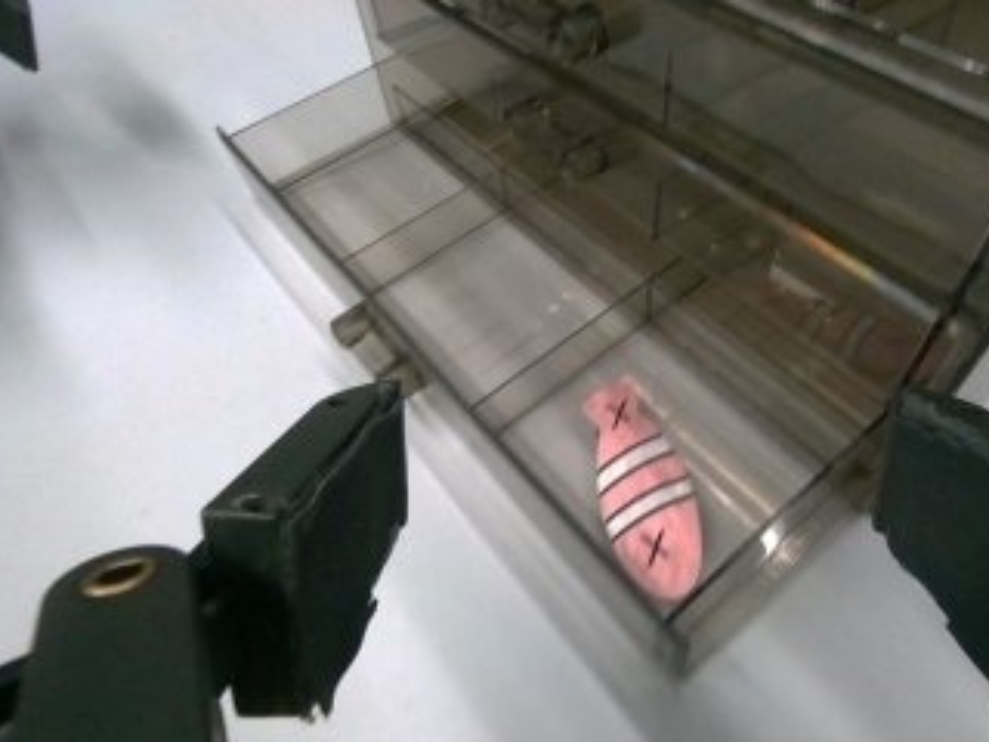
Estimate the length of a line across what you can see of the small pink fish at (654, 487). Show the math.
True size ≈ 2.2 cm
Edge pixels: (602, 505), (687, 477)
Size in the image = √((687 − 602)² + (505 − 477)²) = 89 px
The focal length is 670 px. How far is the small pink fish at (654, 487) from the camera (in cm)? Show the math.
Distance from the camera = focal length × true size ÷ size in the image = 670 × 2.2 ÷ 89 = 16.6 cm
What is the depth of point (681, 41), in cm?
13.5
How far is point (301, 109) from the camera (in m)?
0.242
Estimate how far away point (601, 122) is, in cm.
16.9
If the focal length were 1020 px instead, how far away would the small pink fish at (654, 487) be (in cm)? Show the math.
Distance from the camera = focal length × true size ÷ size in the image = 1020 × 2.2 ÷ 89 = 25.2 cm
